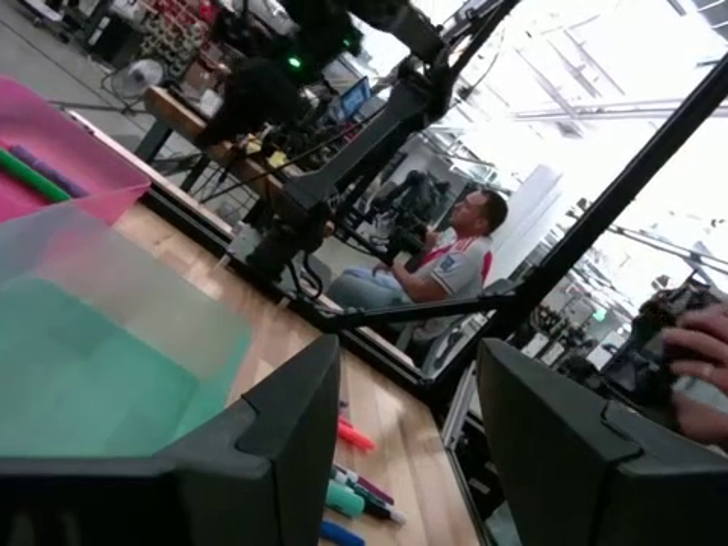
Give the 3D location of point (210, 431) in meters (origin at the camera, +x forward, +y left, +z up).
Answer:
(0.064, 0.020, -0.021)

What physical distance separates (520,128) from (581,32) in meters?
1.091

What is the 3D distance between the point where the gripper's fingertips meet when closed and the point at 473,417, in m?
0.827

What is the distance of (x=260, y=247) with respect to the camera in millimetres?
748

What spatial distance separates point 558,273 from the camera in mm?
772

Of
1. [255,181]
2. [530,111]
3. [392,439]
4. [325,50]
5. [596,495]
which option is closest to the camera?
[596,495]

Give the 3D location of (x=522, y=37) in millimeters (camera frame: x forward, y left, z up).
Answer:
(4653, -1512, 2247)

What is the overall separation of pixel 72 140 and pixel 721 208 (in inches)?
183.44

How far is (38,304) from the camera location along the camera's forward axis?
15.28 inches

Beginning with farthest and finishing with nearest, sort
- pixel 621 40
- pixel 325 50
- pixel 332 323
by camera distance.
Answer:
pixel 621 40 > pixel 332 323 > pixel 325 50

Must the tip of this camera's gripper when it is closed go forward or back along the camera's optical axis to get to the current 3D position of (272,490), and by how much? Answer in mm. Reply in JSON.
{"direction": "back", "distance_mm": 55}

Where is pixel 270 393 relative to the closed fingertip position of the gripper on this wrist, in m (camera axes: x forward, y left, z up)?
(-0.034, 0.026, 0.002)

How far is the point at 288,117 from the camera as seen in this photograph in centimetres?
49.0

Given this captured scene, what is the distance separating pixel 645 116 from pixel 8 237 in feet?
15.208

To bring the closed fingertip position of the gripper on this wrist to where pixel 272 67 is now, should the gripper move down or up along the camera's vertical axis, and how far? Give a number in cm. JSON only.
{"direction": "up", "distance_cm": 22.6}

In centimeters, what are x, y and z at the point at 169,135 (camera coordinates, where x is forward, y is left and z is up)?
(176.0, 69.2, 48.8)

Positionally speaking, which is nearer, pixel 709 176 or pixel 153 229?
pixel 153 229

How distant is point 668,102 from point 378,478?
14.105 feet

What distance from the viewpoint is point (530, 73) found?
15.753ft

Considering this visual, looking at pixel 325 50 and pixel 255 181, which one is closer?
pixel 325 50

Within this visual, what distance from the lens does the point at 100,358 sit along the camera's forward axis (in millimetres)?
385

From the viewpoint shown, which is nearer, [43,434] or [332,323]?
[43,434]

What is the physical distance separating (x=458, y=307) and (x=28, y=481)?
762 millimetres

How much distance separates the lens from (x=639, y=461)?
5.8 centimetres

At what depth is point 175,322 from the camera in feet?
1.456

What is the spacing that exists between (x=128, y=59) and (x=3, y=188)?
5.466 m

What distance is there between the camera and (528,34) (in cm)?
459.2
